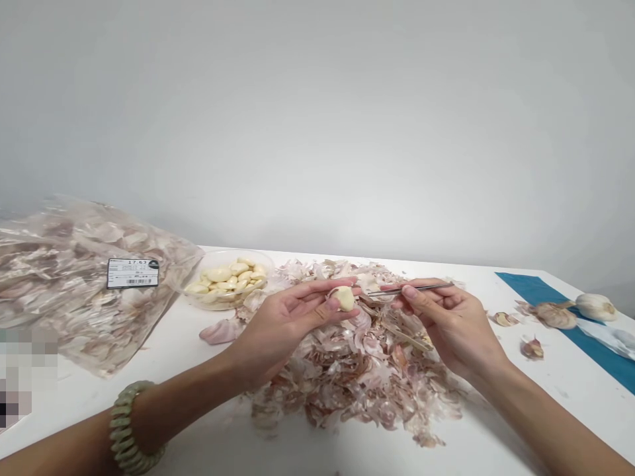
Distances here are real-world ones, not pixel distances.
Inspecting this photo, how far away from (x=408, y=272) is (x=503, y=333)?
0.198 metres

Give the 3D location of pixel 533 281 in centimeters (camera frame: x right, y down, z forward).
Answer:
(52.3, 14.1, 46.0)

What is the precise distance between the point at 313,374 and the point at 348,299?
0.341 ft

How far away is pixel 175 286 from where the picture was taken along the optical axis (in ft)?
1.007

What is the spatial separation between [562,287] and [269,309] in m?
0.694

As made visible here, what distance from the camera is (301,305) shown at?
217 millimetres

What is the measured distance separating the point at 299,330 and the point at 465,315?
5.88 inches

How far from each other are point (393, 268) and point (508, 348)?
0.796ft

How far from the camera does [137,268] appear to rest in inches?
10.68

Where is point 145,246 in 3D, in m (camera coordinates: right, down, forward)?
(-0.226, 0.016, 0.297)

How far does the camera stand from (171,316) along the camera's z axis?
12.01 inches

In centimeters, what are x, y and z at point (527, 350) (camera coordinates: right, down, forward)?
(29.4, 20.9, 26.7)

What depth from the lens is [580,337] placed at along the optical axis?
30.3 centimetres

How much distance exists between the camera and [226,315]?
30.2 cm

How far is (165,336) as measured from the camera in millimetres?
269

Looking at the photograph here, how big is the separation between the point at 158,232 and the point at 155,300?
0.443 ft

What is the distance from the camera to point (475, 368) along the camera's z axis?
0.530 ft

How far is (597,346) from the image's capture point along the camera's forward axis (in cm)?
28.9
